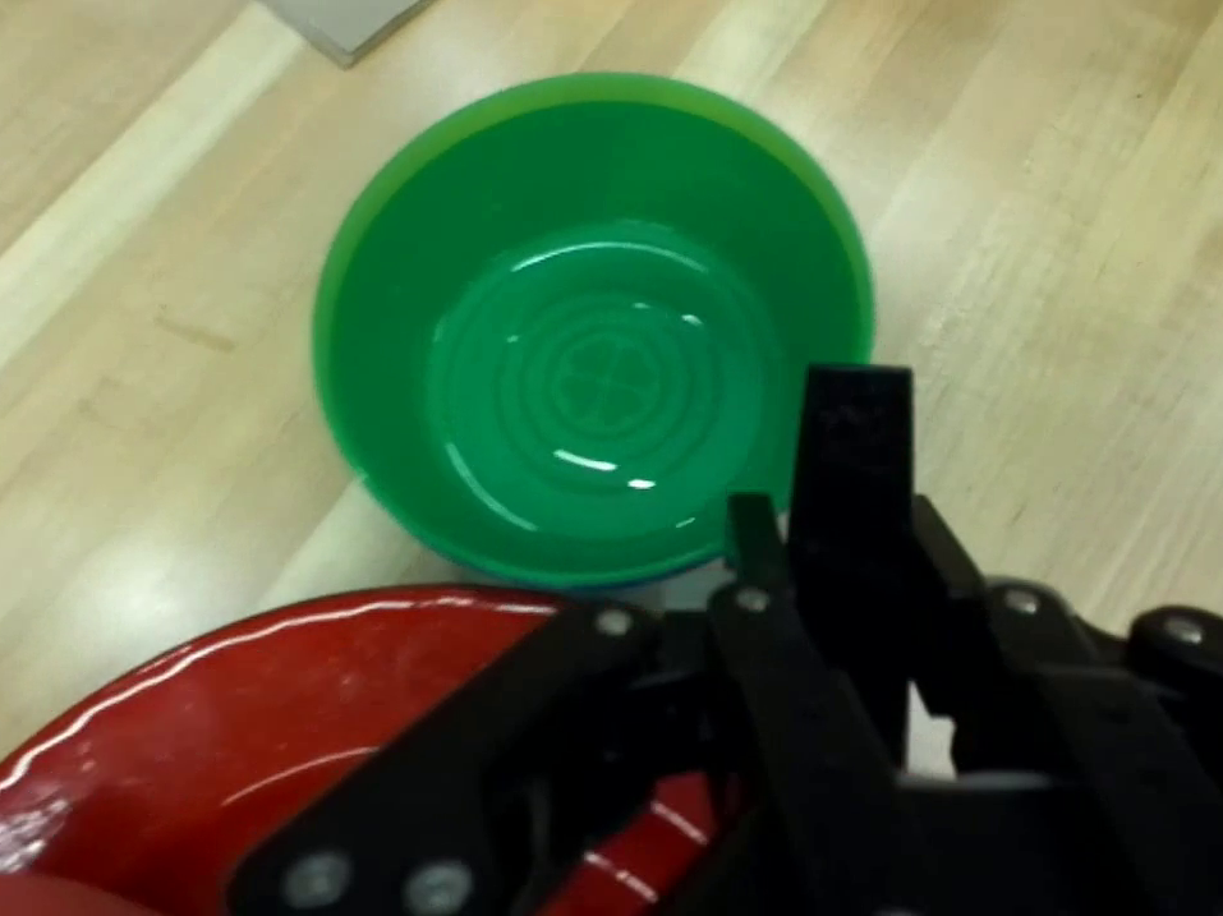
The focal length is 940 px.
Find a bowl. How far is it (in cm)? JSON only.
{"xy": [615, 366], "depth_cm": 24.8}
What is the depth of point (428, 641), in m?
0.20
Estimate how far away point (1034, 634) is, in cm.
12.0
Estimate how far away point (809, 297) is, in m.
0.22
